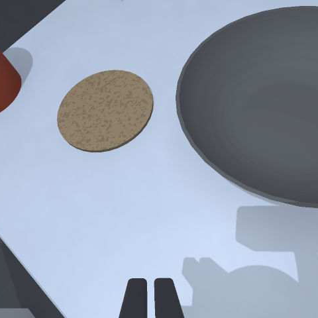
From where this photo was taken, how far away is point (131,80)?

~0.300 m.

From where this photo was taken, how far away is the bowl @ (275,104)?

~0.258 m.

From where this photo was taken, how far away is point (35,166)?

~0.272 m.

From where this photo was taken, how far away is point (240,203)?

~0.225 m.

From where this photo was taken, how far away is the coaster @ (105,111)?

~0.286 m.

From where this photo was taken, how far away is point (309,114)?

~0.249 m.

